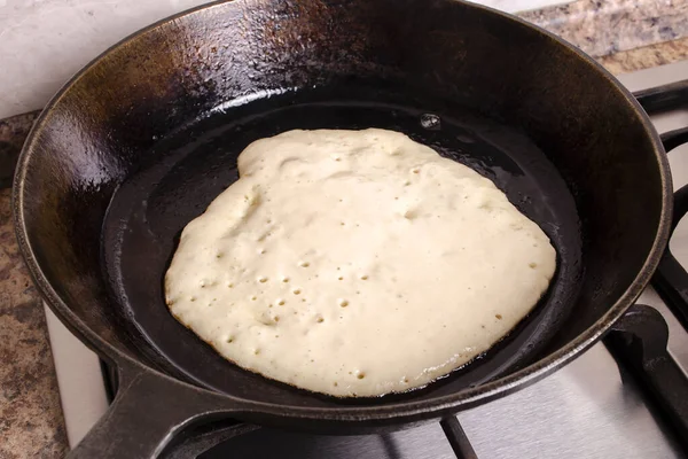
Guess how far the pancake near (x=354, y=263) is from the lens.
approx. 0.424 m
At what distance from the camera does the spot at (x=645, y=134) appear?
approx. 0.421 m
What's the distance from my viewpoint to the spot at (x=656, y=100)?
approx. 0.500 m
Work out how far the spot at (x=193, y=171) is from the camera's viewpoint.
approx. 0.473 m
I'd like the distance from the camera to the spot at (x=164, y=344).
approx. 0.407 m
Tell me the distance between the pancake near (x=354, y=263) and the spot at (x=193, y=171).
approx. 0.098 m
